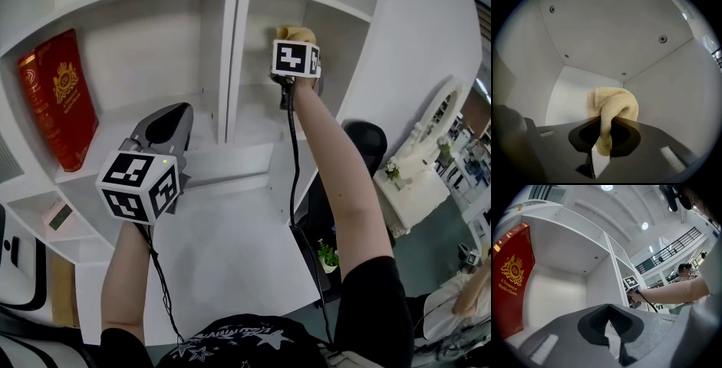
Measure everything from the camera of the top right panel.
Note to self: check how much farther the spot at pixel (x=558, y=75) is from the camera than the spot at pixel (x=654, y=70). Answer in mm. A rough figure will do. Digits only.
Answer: 63
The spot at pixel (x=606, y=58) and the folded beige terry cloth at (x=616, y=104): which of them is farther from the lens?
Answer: spot at pixel (x=606, y=58)
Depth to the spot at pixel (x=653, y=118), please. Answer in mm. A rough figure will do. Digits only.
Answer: 72
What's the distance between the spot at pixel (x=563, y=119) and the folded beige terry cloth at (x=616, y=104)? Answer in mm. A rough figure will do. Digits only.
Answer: 182
